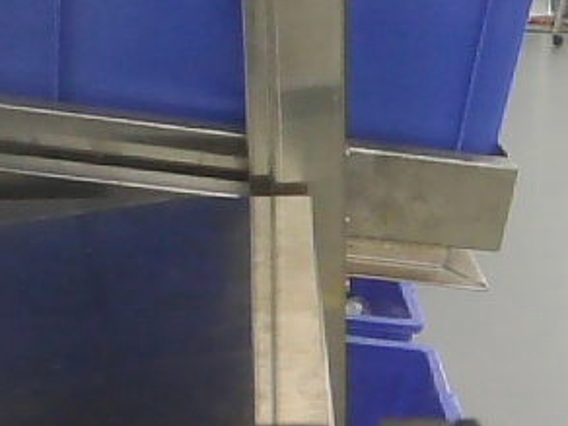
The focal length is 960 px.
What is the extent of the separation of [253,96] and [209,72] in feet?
0.249

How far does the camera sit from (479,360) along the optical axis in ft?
6.533

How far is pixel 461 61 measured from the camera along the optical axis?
2.231 ft

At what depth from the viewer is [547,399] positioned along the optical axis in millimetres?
1839

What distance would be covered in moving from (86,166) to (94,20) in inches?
3.90

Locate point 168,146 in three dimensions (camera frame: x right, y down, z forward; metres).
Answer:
(-0.078, -0.045, 0.660)

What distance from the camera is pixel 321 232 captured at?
25.22 inches

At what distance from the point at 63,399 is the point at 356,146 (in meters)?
0.332

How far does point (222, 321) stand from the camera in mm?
462

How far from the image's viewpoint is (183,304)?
1.575ft

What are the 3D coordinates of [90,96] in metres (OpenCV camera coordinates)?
(-0.134, -0.081, 0.680)

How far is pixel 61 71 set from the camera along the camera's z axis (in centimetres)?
67.2

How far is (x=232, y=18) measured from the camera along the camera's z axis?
664 millimetres

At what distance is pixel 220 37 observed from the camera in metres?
0.669

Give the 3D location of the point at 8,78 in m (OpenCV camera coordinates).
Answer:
(-0.187, -0.091, 0.674)

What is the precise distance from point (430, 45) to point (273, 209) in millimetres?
179

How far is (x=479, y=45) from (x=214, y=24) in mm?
186

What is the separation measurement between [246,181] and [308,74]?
0.095 m
